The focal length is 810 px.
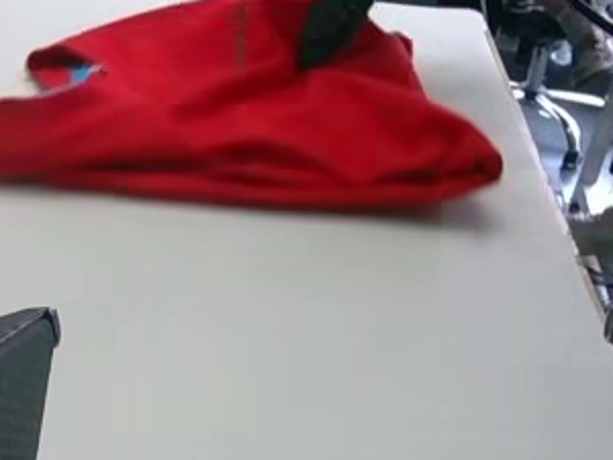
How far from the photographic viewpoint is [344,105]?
0.397 meters

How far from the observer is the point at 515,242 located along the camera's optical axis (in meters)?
0.350

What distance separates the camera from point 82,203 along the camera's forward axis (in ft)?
1.107

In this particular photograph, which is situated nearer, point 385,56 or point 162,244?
point 162,244

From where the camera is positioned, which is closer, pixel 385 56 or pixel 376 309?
pixel 376 309

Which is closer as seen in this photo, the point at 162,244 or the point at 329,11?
the point at 162,244

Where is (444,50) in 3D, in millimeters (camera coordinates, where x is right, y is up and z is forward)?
(106, 139, 643)

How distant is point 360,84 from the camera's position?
0.400 m

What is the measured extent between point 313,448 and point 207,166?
17.3 centimetres

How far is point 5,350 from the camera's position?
8.0cm

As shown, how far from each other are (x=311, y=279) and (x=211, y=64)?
0.185m

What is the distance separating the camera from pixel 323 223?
0.346 m

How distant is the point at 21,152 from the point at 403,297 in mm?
177

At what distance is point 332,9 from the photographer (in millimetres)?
441

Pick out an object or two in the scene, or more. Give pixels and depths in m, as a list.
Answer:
- t-shirt (223, 115): 0.395 m

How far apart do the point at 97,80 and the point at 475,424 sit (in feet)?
0.784

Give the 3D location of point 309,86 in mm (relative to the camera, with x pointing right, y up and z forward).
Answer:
(1, 72, 416)

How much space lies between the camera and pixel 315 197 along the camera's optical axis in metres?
0.357
